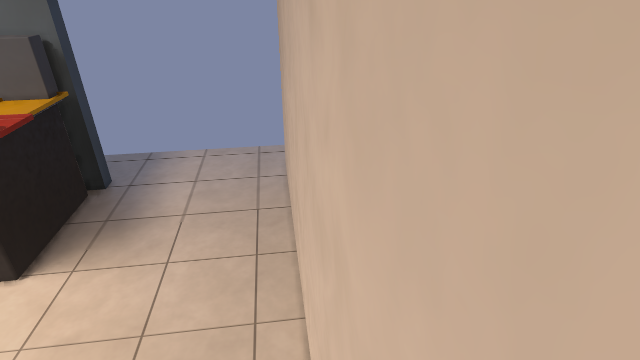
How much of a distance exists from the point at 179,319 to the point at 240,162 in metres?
2.095

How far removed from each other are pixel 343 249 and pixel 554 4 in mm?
547

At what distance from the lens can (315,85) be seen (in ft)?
2.913

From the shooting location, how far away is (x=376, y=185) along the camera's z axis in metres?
0.406

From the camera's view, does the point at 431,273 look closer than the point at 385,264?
Yes

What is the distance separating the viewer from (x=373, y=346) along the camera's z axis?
0.474m

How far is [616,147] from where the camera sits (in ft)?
0.388

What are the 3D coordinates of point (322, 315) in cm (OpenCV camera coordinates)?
(0.7, 40.4, 110.7)

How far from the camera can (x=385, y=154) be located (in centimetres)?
36.5

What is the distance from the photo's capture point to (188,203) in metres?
3.202

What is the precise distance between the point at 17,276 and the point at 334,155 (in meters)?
2.659

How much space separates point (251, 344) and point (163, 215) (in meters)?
1.545

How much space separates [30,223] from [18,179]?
31.1cm

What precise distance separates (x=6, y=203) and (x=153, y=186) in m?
1.239

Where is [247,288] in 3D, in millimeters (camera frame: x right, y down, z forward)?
(-448, 671, 2295)

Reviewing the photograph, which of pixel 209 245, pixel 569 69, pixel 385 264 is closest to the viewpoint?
pixel 569 69

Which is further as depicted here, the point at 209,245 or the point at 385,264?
the point at 209,245

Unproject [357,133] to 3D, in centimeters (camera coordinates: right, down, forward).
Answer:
(4.9, -6.0, 48.0)

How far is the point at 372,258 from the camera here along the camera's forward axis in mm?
447

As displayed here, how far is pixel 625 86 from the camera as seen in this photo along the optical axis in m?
0.114

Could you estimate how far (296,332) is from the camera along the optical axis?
6.562 ft

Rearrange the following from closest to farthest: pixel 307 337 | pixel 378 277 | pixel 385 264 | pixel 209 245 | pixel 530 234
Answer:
1. pixel 530 234
2. pixel 385 264
3. pixel 378 277
4. pixel 307 337
5. pixel 209 245

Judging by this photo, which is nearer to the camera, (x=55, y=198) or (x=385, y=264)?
(x=385, y=264)
